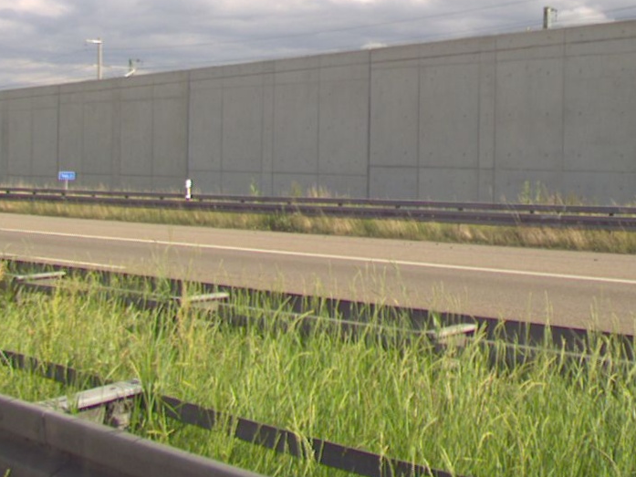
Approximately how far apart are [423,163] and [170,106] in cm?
1374

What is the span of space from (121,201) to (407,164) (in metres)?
11.0

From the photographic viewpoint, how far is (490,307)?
10598mm

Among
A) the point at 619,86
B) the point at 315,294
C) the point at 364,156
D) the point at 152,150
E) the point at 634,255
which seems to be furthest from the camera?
the point at 152,150

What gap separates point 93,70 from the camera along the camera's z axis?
7959cm

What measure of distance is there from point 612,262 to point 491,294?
5.74 meters

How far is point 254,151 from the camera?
117ft

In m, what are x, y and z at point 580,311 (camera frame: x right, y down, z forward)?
(3.02, 0.81, 10.35)

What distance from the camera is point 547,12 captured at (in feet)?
208

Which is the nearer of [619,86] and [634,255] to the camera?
[634,255]

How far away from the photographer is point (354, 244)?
70.2 ft

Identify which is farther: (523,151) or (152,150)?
(152,150)

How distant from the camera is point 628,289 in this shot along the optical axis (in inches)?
489

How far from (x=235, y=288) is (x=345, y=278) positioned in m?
2.11

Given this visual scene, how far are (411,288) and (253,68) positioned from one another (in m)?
24.1

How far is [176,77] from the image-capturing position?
1526 inches

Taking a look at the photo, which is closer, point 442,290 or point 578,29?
point 442,290

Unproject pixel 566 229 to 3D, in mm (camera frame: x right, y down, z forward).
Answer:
(5488, -198, 19860)

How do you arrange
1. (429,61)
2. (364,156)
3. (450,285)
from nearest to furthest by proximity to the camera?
(450,285) < (429,61) < (364,156)

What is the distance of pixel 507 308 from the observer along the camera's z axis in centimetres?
1061

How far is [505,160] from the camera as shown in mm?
27765

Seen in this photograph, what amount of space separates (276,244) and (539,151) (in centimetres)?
1002

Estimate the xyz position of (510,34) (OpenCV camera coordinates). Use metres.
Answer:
(5.93, -6.07, 27.21)
